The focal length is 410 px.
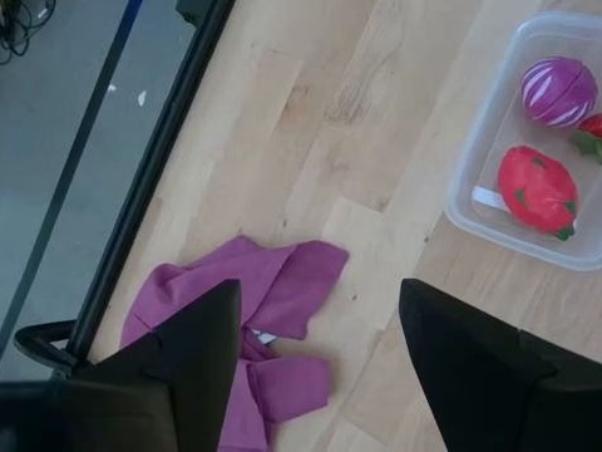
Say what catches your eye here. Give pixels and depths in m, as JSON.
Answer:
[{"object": "red fruit", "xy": [537, 188], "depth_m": 0.300}]

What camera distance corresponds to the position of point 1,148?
1843mm

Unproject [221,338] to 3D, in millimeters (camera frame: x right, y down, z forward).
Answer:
(-17, 23, 83)

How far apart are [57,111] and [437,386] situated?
204.8 centimetres

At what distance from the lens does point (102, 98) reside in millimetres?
1642

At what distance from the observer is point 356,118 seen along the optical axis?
1.315 feet

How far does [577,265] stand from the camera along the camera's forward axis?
0.937 ft

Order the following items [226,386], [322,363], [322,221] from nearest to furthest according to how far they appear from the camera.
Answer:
[226,386] → [322,363] → [322,221]

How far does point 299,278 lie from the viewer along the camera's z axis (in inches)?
15.32

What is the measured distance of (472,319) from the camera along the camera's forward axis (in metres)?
0.08

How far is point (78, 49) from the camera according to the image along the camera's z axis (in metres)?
1.71

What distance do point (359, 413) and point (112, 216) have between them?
144.7cm

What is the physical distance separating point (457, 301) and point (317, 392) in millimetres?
309

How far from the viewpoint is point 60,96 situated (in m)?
1.73

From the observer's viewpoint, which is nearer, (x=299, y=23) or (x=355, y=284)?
(x=355, y=284)

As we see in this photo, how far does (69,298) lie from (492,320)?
183.8 cm

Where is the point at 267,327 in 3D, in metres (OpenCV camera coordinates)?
(-0.033, 0.099, 0.396)

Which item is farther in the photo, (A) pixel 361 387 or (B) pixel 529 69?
(A) pixel 361 387
